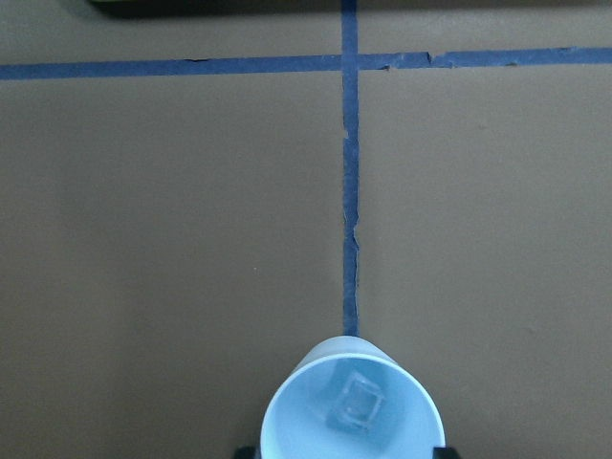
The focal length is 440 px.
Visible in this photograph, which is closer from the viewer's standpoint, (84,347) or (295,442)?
(295,442)

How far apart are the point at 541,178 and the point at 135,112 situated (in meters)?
0.252

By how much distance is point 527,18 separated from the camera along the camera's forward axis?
0.266 meters

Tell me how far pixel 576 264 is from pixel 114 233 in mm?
282

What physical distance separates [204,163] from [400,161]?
0.396 ft

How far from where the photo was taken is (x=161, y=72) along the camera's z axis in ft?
0.909

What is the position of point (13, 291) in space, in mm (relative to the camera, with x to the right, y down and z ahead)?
(-186, 40, 279)

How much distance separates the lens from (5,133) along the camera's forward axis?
28.2 centimetres

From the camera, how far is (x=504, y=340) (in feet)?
0.864

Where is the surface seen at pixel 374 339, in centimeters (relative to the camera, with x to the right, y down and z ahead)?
(4.1, 6.8, 26.7)

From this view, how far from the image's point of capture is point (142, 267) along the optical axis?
276 mm

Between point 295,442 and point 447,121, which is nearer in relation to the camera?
point 295,442

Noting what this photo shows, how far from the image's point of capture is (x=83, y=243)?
0.278 meters

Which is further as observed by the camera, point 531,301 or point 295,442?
point 531,301

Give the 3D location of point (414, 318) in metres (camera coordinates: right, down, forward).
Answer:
(0.065, 0.055, 0.266)

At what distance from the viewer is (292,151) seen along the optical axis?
0.893 feet

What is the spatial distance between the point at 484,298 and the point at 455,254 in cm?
3.1

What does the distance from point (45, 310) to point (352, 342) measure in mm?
194

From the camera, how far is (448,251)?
26.6 centimetres

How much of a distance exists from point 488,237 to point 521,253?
0.022m

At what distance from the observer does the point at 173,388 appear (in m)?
0.273
